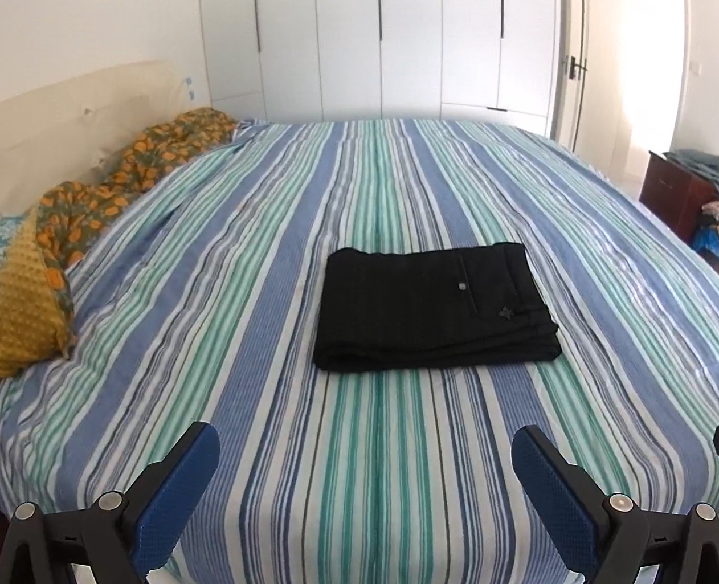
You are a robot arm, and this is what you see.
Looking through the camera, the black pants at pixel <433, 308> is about 46.1 cm away.
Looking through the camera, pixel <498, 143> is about 123.5 cm away.
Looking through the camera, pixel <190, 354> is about 43.7 cm away.
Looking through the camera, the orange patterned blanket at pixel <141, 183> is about 90.4 cm away.
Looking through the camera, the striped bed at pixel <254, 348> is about 44.3 cm away.
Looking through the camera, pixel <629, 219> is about 73.9 cm away.
